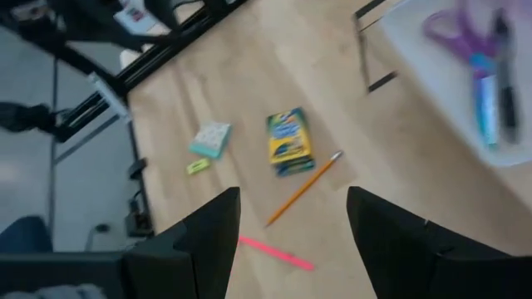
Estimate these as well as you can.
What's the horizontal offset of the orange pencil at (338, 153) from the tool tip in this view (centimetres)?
right: 11.3cm
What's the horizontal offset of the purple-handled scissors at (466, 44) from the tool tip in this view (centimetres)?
right: 20.2cm
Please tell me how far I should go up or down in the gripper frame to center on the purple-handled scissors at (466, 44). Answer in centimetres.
up: 6.3cm
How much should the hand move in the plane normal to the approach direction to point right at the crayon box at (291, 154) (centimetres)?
right: 3.2cm, then down: 11.6cm
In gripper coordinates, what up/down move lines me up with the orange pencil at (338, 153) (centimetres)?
down: 11.2cm
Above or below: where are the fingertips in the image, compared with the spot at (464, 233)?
above
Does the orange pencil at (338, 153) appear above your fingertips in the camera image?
yes
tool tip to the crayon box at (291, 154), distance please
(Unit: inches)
14.5in
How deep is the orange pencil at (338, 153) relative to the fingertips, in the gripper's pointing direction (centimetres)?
34.0cm
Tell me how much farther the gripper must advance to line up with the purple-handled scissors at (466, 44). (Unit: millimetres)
211mm
